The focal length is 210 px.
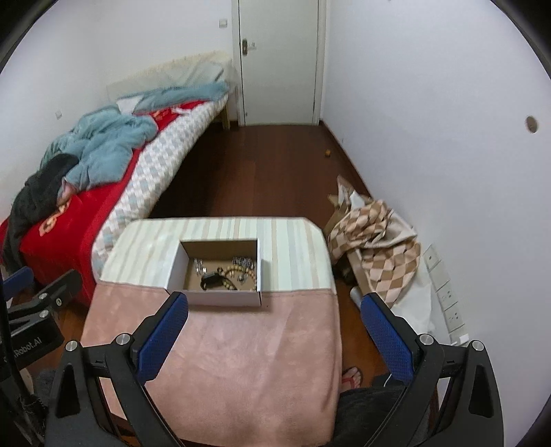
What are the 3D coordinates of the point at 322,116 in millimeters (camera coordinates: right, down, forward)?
(561, -1352, 2133)

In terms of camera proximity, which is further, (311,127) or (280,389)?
(311,127)

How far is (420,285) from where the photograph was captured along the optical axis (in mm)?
682

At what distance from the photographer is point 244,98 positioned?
1.984 m

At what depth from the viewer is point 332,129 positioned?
1886 mm

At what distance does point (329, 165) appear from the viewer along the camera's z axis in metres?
1.618

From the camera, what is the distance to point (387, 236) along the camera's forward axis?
78.6 centimetres

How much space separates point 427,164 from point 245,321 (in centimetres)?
85.5

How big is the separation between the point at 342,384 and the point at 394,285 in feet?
1.337

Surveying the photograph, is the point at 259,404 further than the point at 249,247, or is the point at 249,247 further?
the point at 249,247

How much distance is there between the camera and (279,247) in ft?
1.663

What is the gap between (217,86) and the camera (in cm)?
155.0

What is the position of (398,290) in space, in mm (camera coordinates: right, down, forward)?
(446, 207, 649)

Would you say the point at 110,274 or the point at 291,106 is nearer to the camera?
the point at 110,274

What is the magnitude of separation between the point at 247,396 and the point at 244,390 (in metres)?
0.014

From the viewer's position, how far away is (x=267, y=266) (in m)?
0.473

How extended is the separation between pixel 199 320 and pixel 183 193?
1188 millimetres

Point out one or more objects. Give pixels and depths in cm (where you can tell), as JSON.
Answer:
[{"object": "wooden bead bracelet", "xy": [240, 274]}, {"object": "table", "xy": [214, 361], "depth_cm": 32.9}, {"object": "black band", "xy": [210, 282]}, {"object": "open cardboard box", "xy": [224, 298], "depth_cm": 37.7}, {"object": "sandal", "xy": [347, 379], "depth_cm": 59.7}]
